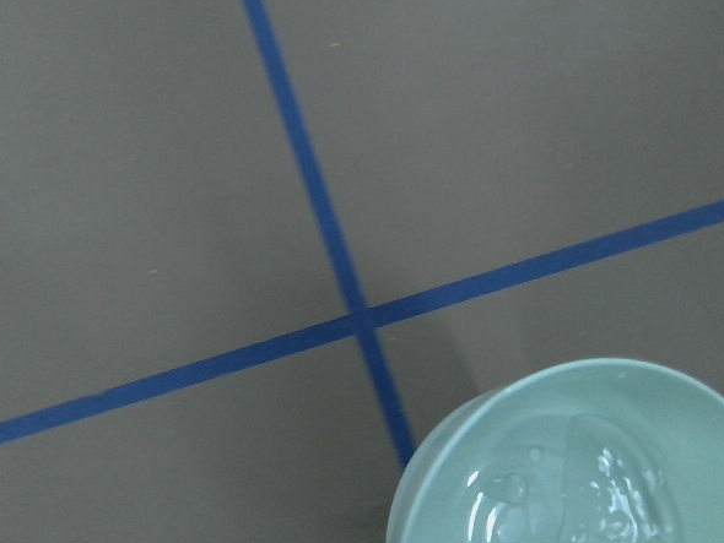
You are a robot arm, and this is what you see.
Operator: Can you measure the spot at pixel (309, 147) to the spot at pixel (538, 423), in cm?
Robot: 16.2 cm
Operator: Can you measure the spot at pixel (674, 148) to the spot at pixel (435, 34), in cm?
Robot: 12.5 cm
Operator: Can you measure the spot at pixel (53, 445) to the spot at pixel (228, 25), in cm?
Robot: 22.7 cm
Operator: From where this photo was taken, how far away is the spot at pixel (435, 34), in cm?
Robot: 27.7 cm
